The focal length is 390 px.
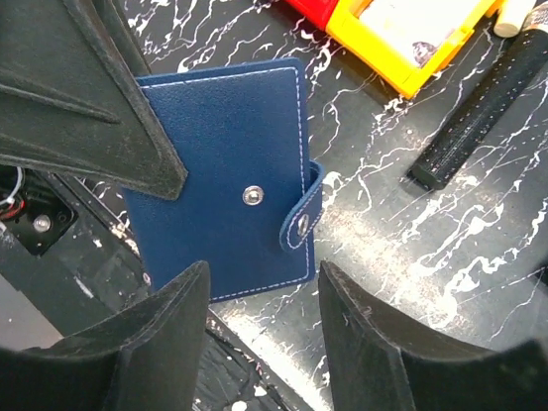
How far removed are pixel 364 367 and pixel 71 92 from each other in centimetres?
11.9

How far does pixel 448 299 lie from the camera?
1.301ft

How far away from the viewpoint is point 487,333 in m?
0.39

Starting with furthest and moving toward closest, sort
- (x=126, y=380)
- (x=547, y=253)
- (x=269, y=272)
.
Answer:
(x=547, y=253) → (x=269, y=272) → (x=126, y=380)

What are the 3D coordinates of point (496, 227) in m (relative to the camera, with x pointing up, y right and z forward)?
(-0.023, 0.232, 0.405)

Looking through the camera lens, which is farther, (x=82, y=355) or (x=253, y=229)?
(x=253, y=229)

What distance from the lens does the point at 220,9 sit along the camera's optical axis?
474 millimetres

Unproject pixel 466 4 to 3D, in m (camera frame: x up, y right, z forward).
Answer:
(0.218, 0.208, 0.429)

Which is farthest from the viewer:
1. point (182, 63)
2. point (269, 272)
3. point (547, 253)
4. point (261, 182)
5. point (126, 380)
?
point (182, 63)

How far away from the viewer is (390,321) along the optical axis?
0.09m

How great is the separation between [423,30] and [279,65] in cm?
35.6

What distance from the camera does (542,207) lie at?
0.40 meters

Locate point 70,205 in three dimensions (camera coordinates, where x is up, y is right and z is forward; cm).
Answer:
(0.0, -23.7, 44.7)

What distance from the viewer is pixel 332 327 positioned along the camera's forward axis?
0.12 m

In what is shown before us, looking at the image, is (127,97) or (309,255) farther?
(309,255)

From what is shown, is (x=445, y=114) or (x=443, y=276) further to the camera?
(x=445, y=114)

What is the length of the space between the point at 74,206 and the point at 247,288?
34.9cm

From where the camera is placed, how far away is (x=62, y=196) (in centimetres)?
44.8

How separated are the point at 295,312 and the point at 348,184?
0.15 metres

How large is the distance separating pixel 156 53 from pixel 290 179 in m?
0.38

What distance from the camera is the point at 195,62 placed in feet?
1.53

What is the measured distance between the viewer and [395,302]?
400 mm

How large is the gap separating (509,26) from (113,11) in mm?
437
